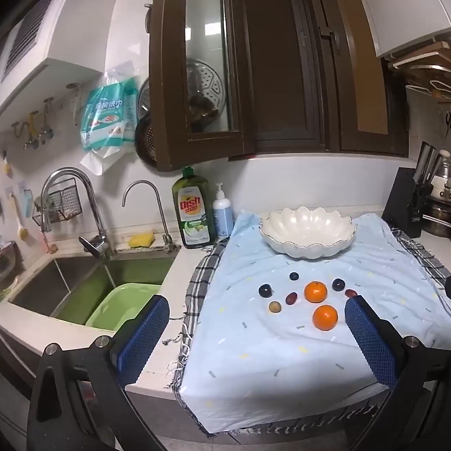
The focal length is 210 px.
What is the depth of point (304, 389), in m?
0.237
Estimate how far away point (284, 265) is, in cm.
53.3
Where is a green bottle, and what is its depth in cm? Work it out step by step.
Position in the image: (190, 190)
Endpoints: (175, 210), (211, 204)
Apparent span = √((211 − 175)² + (210 − 204)²) = 36 px
Actual span ≈ 10.9 cm
Distance = focal length × actual span / apparent span = 210 × 10.9 / 36 = 63.6 cm
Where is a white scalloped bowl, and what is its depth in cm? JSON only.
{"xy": [300, 233], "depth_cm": 67.6}
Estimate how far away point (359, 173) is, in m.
0.695
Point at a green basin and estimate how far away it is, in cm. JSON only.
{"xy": [121, 306], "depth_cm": 64.1}
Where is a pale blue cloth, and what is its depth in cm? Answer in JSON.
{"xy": [258, 365], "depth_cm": 27.9}
